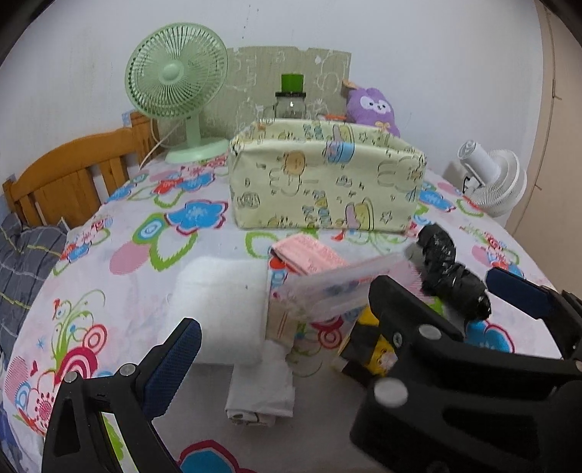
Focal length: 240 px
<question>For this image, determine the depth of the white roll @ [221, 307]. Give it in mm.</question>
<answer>134 mm</answer>
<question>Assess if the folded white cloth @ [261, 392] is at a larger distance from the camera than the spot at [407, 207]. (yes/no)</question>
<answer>no</answer>
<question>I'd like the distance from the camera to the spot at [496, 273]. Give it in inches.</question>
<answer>4.4 in</answer>
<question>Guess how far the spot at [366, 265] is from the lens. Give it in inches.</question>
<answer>6.2 in</answer>
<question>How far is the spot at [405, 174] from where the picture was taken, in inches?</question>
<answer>8.1 in</answer>
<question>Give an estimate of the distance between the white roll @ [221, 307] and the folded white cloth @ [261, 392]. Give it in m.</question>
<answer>0.056 m</answer>
